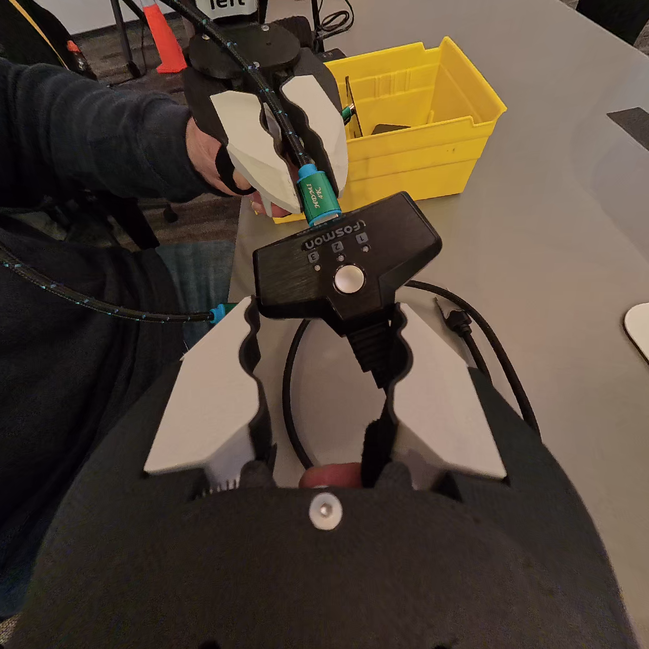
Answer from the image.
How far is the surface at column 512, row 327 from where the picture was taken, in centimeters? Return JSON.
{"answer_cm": 28}

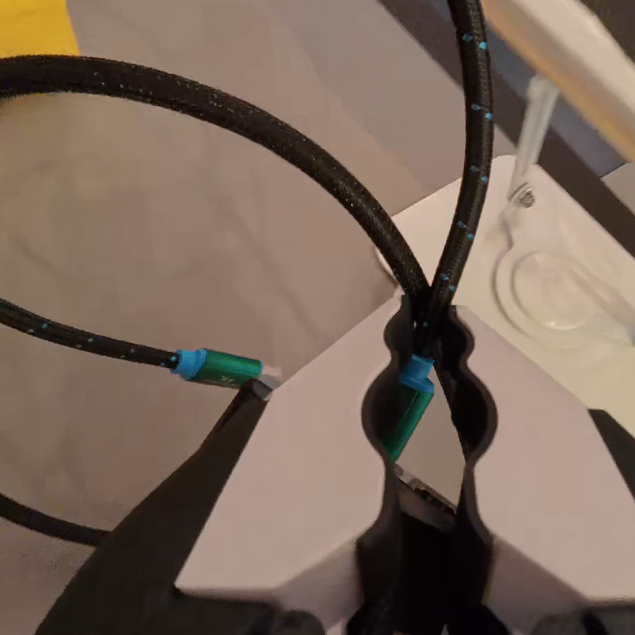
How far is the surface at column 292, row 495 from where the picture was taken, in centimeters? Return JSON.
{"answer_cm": 8}

